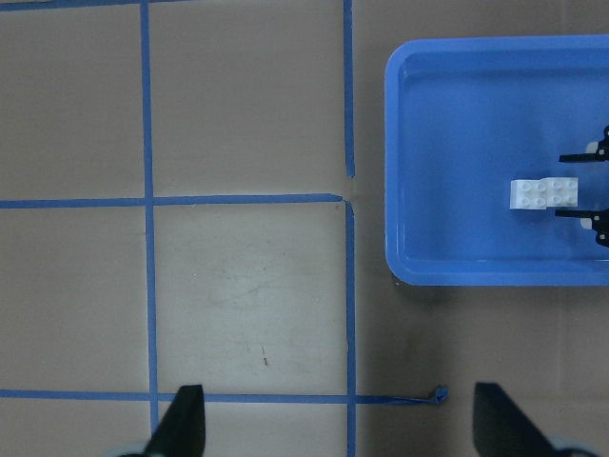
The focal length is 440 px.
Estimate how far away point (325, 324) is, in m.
0.523
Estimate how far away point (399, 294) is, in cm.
51.7
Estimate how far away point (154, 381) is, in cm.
54.0
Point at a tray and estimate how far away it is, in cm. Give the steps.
Position in the image: (485, 111)
Opposite edges: (497, 38), (497, 284)
Apparent size = 284 - 38 = 246 px
Real size ≈ 26.2 cm
Distance from the camera = focal length · real size / apparent size = 440 · 26.2 / 246 = 46.9 cm
